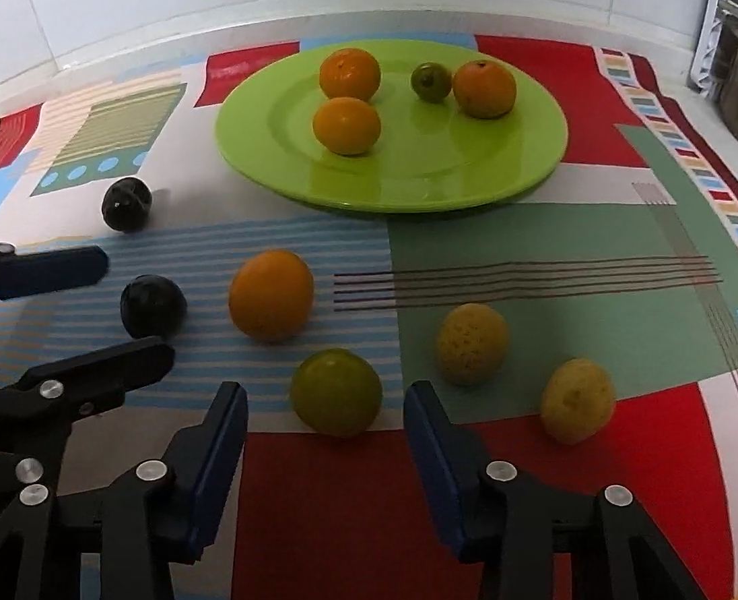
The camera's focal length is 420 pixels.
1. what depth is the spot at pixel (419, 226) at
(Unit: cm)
About 19.2 cm from the camera.
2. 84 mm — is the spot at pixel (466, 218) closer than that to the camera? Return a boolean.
false
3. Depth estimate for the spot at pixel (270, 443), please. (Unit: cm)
About 13.3 cm from the camera.
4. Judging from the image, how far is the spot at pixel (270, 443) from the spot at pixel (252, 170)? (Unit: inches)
~5.1 in
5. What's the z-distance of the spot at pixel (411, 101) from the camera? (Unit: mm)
I'd estimate 257 mm.
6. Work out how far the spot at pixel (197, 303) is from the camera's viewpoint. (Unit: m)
Close to 0.168 m.
